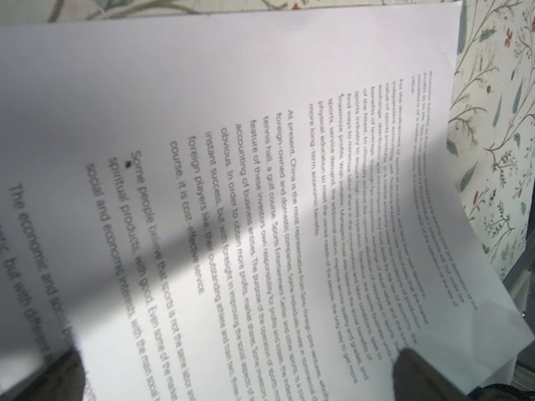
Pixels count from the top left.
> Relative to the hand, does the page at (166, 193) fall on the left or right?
left
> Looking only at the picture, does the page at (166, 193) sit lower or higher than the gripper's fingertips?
higher
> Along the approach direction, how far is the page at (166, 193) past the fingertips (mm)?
~30 mm
